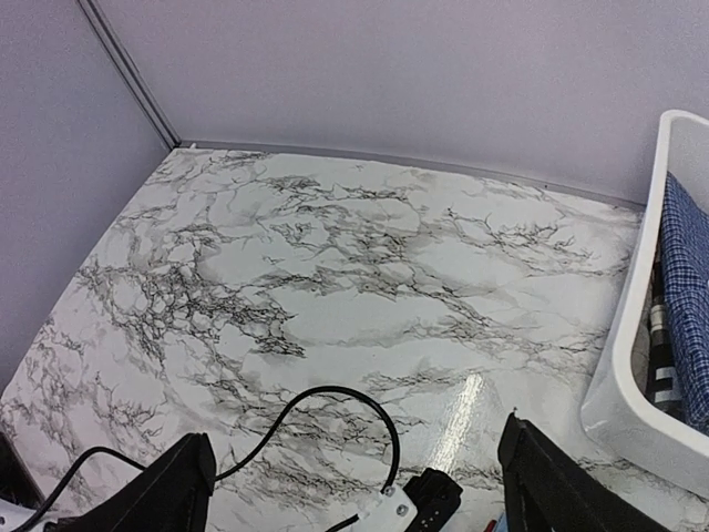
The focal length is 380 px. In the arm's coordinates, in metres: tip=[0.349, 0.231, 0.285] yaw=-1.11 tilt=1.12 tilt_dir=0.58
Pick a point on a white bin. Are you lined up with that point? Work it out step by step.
White bin: at (648, 449)
Spot straight below the gripper: (404, 486)
Error right in the picture ≈ 0.181 m
Error up in the picture ≈ -0.007 m (measured in the arm's xy plane; from this camera angle, the point appears above the landing spot)
Picture right, in the arm's axes = (cos(yaw), sin(yaw)) = (cos(-1.11), sin(-1.11)) = (0.445, -0.896)
Picture up, in the arm's axes = (-sin(yaw), cos(yaw)) = (0.896, 0.445)
Move = error right * picture right + error up * picture up = 0.181 * (0.445, -0.896) + (-0.007) * (0.896, 0.445) = (0.074, -0.165) m
Target = tip + move = (0.349, 0.231) + (0.074, -0.165) = (0.423, 0.066) m
Length of the move = sqrt(0.074^2 + (-0.165)^2) = 0.181 m
Lined up (within 0.02 m)? 0.181 >= 0.02, so no
